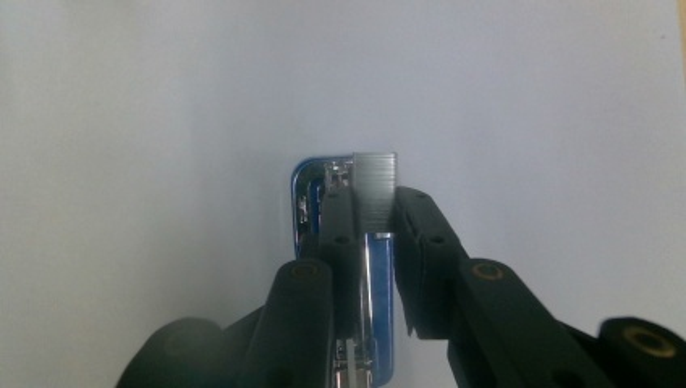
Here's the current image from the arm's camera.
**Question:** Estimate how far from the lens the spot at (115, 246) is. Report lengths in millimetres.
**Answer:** 211 mm

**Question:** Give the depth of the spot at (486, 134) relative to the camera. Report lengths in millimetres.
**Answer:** 215 mm

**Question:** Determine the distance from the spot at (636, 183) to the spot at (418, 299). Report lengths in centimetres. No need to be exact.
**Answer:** 21 cm

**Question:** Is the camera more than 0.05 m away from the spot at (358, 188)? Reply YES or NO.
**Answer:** YES

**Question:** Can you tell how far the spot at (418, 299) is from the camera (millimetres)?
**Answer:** 80 mm

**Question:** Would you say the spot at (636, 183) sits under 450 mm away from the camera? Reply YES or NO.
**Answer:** YES

